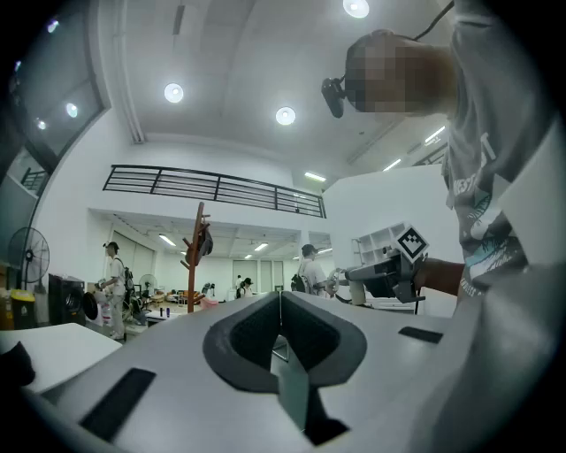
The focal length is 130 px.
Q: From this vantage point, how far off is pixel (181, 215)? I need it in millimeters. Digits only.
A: 2257
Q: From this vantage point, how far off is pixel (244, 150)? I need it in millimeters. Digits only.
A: 3615
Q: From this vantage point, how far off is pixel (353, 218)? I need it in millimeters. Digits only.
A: 2866
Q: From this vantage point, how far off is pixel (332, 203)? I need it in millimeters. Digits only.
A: 3539
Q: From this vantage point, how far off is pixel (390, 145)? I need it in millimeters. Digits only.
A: 3930
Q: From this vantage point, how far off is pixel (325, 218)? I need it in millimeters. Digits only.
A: 3847
